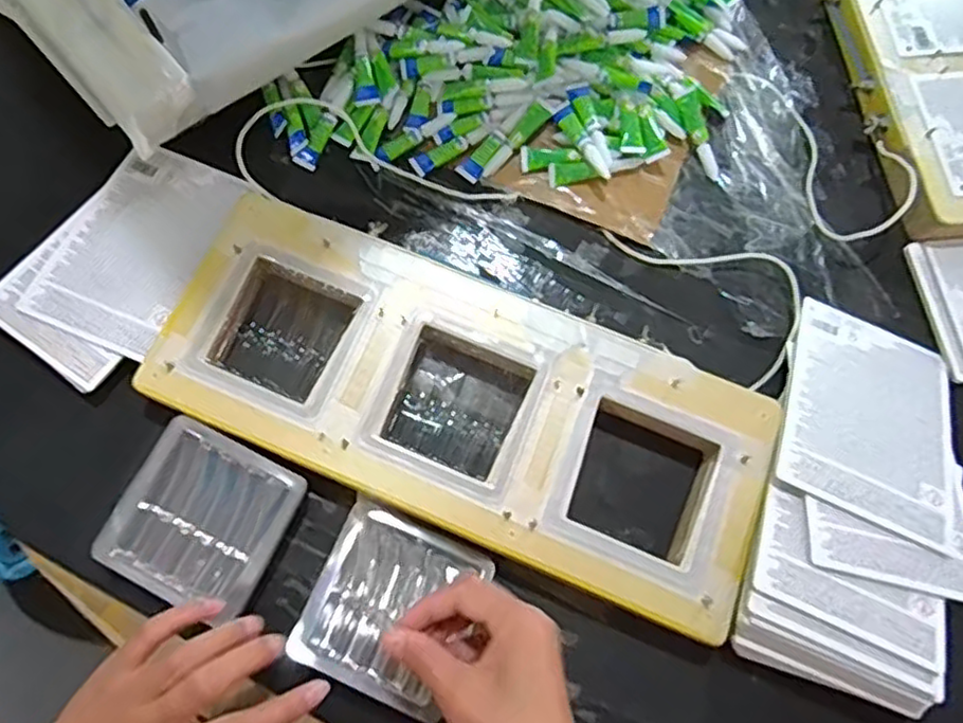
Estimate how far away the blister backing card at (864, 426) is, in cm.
50.1
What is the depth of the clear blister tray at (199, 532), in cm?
46.9
